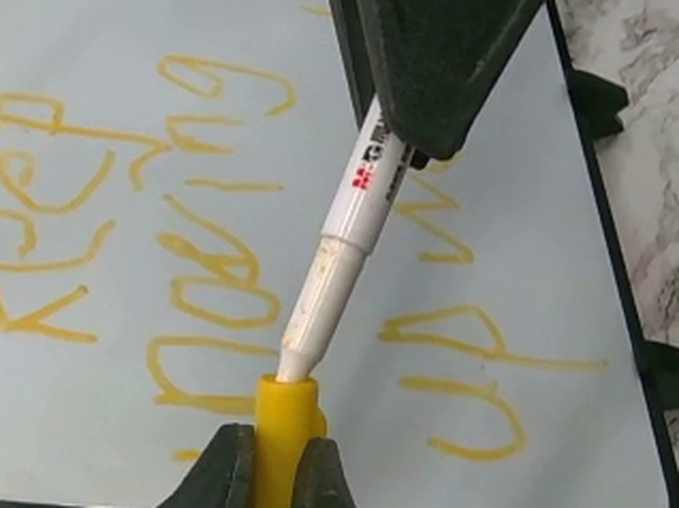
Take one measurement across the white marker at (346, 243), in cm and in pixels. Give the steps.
Physical size ~ 4.6 cm
Edge pixels: (294, 380), (390, 133)
Apparent size = sqrt((390 - 294)**2 + (380 - 133)**2) = 265 px
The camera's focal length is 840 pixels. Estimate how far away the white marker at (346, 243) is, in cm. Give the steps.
Depth = focal length * physical size / apparent size = 840 * 4.6 / 265 = 14.6 cm
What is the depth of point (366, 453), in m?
0.264
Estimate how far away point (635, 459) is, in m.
0.282
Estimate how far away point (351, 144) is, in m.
0.339
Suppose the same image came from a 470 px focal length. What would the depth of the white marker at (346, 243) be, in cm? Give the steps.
Depth = focal length * physical size / apparent size = 470 * 4.6 / 265 = 8.2 cm
